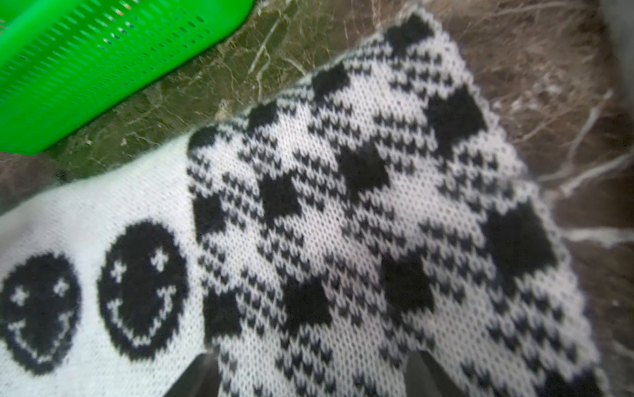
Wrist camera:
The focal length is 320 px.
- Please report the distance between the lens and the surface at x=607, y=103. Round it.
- I'd say 14 centimetres.
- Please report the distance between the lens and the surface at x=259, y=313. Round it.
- I'd say 13 centimetres.
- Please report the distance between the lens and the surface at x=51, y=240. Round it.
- I'd say 19 centimetres.
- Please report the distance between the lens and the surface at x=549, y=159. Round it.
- I'd say 14 centimetres.
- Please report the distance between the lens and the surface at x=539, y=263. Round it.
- I'd say 10 centimetres.
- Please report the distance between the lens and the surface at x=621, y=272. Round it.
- I'd say 12 centimetres.
